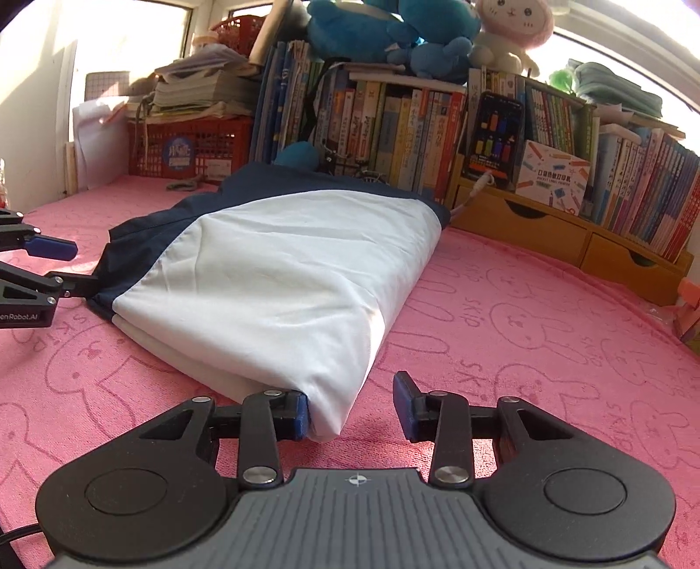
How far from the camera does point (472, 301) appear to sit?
302mm

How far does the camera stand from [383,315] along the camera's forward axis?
0.171m

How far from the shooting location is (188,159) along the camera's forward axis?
1.831ft

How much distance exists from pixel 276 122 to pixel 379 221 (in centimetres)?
37.4

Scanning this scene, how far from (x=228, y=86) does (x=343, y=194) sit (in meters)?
0.384

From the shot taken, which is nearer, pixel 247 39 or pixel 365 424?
pixel 365 424

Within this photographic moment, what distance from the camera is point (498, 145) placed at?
0.457m

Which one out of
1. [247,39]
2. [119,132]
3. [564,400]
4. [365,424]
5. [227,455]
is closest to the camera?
[227,455]

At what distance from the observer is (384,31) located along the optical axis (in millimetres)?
412

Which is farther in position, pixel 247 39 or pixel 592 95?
pixel 247 39

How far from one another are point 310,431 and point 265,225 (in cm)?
14.2

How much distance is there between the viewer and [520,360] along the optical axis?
23.1 centimetres

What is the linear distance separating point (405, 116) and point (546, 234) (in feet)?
0.995

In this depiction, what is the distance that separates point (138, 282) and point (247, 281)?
103mm

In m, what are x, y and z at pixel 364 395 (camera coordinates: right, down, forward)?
(0.004, 0.053, 0.181)

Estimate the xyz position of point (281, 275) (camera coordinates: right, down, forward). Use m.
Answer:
(-0.039, -0.014, 0.167)

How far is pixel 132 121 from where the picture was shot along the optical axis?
1.752 feet

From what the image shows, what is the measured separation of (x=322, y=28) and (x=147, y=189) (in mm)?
435

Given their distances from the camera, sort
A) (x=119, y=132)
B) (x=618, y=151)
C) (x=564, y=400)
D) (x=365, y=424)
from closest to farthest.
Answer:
(x=365, y=424) < (x=564, y=400) < (x=618, y=151) < (x=119, y=132)

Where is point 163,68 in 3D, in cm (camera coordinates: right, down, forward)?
(-39.5, -47.8, 45.2)

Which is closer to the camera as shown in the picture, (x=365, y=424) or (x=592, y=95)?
(x=365, y=424)

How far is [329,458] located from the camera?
0.461 feet

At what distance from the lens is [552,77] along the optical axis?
41.9 centimetres
